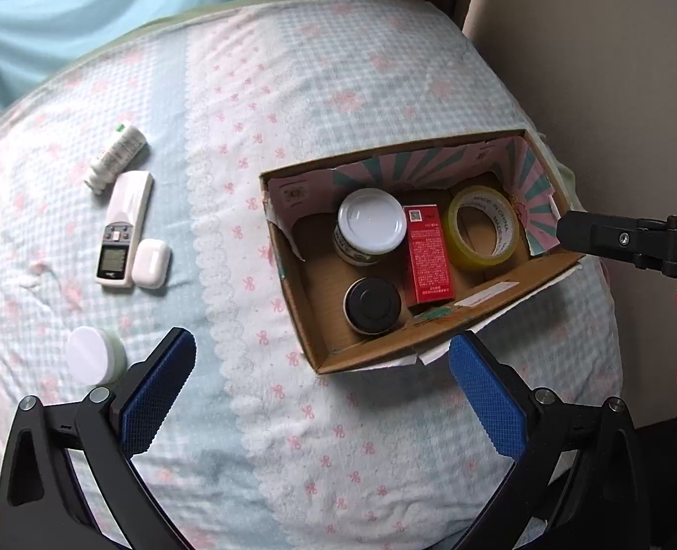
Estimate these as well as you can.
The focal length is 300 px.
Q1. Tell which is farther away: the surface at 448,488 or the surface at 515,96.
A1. The surface at 515,96.

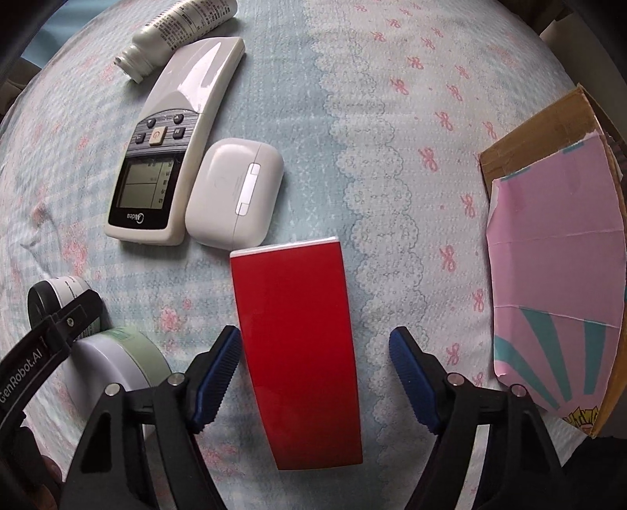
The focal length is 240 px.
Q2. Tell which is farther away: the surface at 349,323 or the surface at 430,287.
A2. The surface at 430,287.

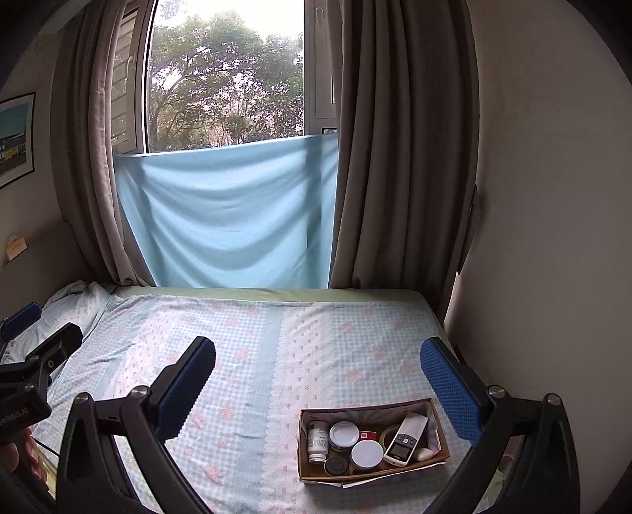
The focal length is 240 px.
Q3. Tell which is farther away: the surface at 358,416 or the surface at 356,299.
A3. The surface at 356,299.

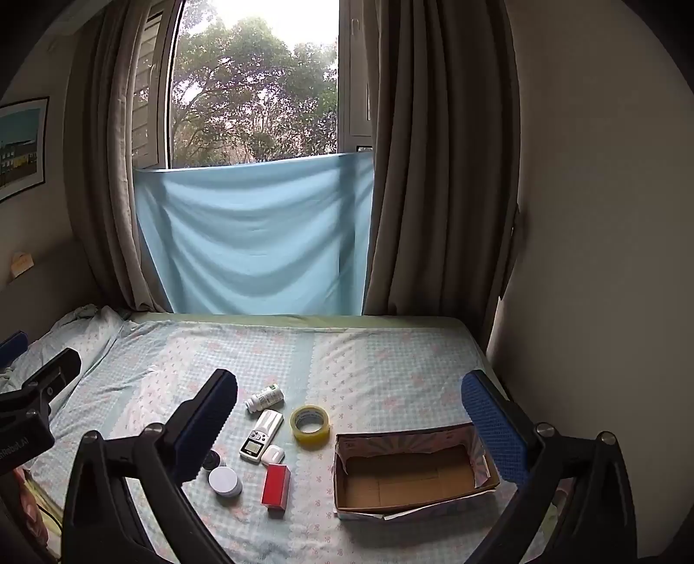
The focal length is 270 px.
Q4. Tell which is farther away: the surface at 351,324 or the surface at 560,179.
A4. The surface at 351,324.

